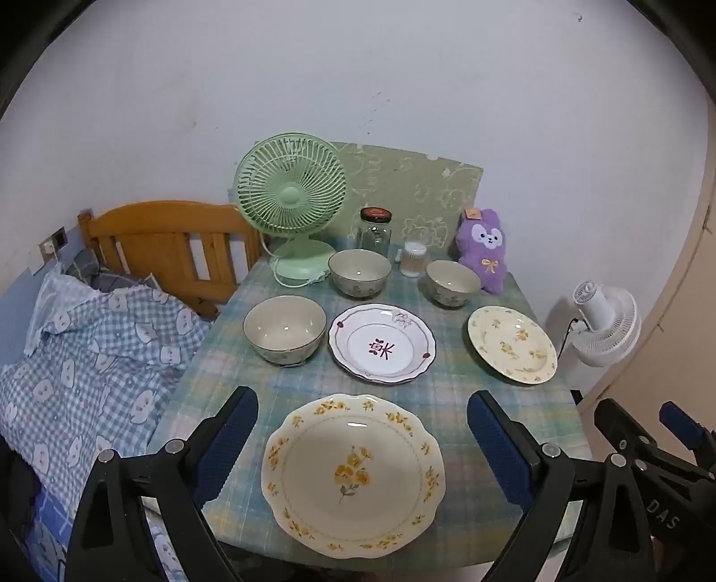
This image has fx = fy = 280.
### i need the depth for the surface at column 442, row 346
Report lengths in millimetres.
I'd estimate 491 millimetres.

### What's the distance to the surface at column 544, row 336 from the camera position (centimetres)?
About 49.1 centimetres.

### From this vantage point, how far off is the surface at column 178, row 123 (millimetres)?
About 521 millimetres from the camera.

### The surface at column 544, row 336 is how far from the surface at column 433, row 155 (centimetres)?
That's roughly 49.8 centimetres.

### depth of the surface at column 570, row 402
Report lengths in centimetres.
Depth: 39.6 centimetres.

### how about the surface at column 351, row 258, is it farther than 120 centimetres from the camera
Nope

